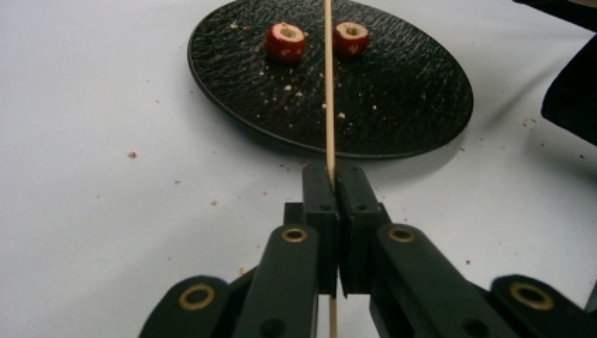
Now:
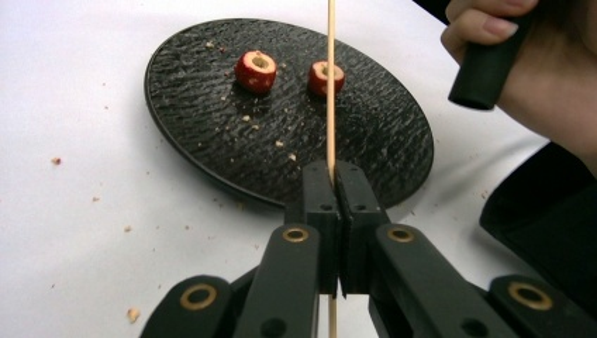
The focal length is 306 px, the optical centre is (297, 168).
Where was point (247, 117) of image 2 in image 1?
[288, 87]
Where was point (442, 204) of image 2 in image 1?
[488, 137]
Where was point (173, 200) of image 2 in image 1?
[245, 172]
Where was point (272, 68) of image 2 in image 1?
[301, 36]
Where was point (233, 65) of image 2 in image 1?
[260, 41]
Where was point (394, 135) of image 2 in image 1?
[428, 80]
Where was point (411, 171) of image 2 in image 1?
[455, 109]
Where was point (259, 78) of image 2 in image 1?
[291, 47]
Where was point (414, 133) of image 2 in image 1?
[447, 74]
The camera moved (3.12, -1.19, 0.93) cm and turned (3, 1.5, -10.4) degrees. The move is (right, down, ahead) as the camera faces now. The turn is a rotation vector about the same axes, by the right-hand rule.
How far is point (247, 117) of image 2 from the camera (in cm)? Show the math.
Match in image 1: (288, 87)
Lens distortion: small
Without the rotation = (288, 87) rotated by (-3, -1.5, 10.4) degrees = (293, 103)
Disparity in x = 293 − 247 = 46 px
Pixels from centre = 293 − 297 = -4 px
Depth = (focal length × move right − pixels from centre × move ahead) / disparity = (306 × 3.12 − (-4) × 0.93) / 46 = (954.72 − (-3.72)) / 46 = 958.44 / 46 = 20.8 cm
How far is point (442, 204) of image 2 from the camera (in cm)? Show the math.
Match in image 1: (488, 137)
Lens distortion: small
Without the rotation = (488, 137) rotated by (-3, -1.5, 10.4) degrees = (478, 187)
Disparity in x = 478 − 442 = 36 px
Pixels from centre = 478 − 297 = 181 px
Depth = (focal length × move right − pixels from centre × move ahead) / disparity = (306 × 3.12 − 181 × 0.93) / 36 = (954.72 − 168.33) / 36 = 786.39 / 36 = 21.8 cm
